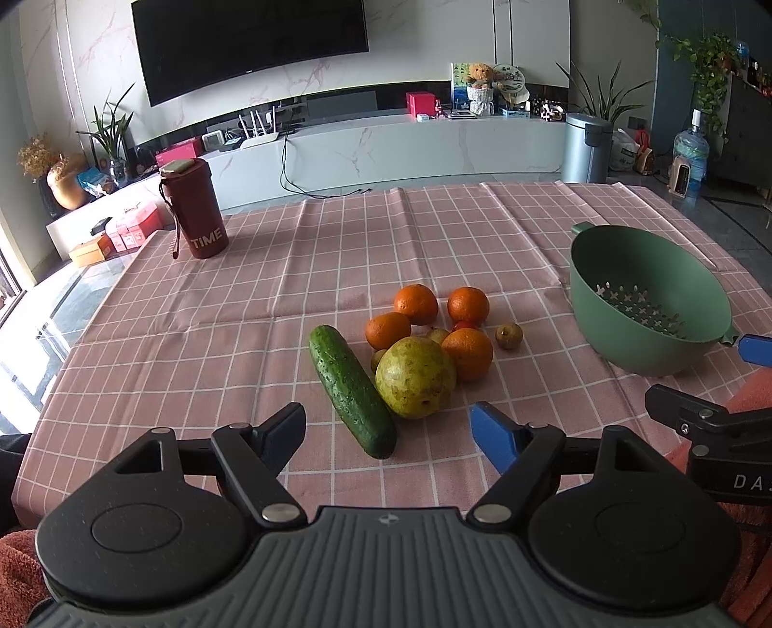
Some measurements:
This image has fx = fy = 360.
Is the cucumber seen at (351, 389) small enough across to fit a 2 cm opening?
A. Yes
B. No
B
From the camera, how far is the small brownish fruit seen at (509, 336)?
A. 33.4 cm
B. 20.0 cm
A
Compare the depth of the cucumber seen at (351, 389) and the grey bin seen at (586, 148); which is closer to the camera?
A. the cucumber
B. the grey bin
A
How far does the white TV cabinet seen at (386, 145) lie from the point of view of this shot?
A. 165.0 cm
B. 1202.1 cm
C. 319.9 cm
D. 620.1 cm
A
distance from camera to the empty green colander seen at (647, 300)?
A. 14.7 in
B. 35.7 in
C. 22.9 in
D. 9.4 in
A
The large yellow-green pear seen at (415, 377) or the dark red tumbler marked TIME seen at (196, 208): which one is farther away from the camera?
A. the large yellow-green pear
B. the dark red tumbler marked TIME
B
